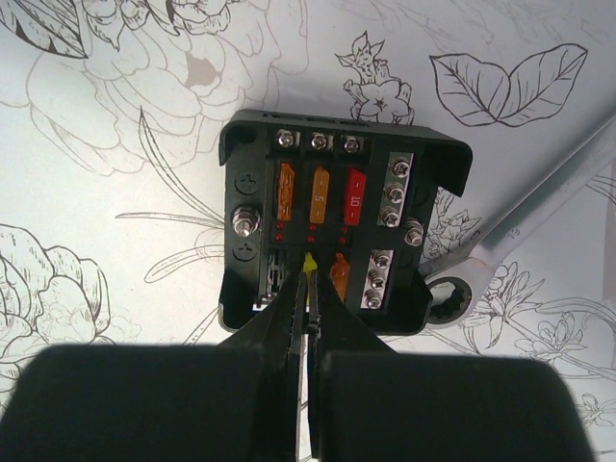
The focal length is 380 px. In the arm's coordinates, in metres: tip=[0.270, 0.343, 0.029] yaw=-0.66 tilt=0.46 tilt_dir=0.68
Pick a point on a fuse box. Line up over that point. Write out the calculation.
Fuse box: pixel (339, 190)
Going straight down, the gripper lands at: (291, 243)
Offset right in the image ≈ 0.018 m
Offset up in the image ≈ 0.033 m
Image right, in the arm's axes = (cos(yaw), sin(yaw)) = (cos(-0.66), sin(-0.66)) = (0.790, -0.613)
Image up, in the arm's axes = (-sin(yaw), cos(yaw)) = (0.613, 0.790)
Move = offset right × image right + offset up × image up = 0.018 × (0.790, -0.613) + 0.033 × (0.613, 0.790) = (0.034, 0.015) m
Goal = tip + move = (0.270, 0.343) + (0.034, 0.015) = (0.304, 0.358) m
Length of the move = √(0.034² + 0.015²) = 0.037 m
Lined up already (within 0.02 m)? 0.037 ≥ 0.02, so no
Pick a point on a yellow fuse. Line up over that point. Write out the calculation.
Yellow fuse: pixel (321, 175)
Going straight down, the gripper lands at: (291, 243)
Offset right in the image ≈ 0.011 m
Offset up in the image ≈ 0.039 m
Image right, in the arm's axes = (cos(yaw), sin(yaw)) = (cos(-0.66), sin(-0.66)) = (0.790, -0.613)
Image up, in the arm's axes = (-sin(yaw), cos(yaw)) = (0.613, 0.790)
Move = offset right × image right + offset up × image up = 0.011 × (0.790, -0.613) + 0.039 × (0.613, 0.790) = (0.033, 0.024) m
Goal = tip + move = (0.270, 0.343) + (0.033, 0.024) = (0.303, 0.367) m
Length of the move = √(0.033² + 0.024²) = 0.041 m
Lined up already (within 0.02 m)? 0.041 ≥ 0.02, so no
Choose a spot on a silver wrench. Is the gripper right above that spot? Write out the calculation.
Silver wrench: pixel (467, 269)
Going straight down, the gripper lands at: (291, 243)
Offset right in the image ≈ 0.082 m
Offset up in the image ≈ -0.013 m
Image right, in the arm's axes = (cos(yaw), sin(yaw)) = (cos(-0.66), sin(-0.66)) = (0.790, -0.613)
Image up, in the arm's axes = (-sin(yaw), cos(yaw)) = (0.613, 0.790)
Move = offset right × image right + offset up × image up = 0.082 × (0.790, -0.613) + (-0.013) × (0.613, 0.790) = (0.057, -0.061) m
Goal = tip + move = (0.270, 0.343) + (0.057, -0.061) = (0.327, 0.282) m
Length of the move = √(0.057² + (-0.061)²) = 0.083 m
Lined up (within 0.02 m)? 0.083 ≥ 0.02, so no
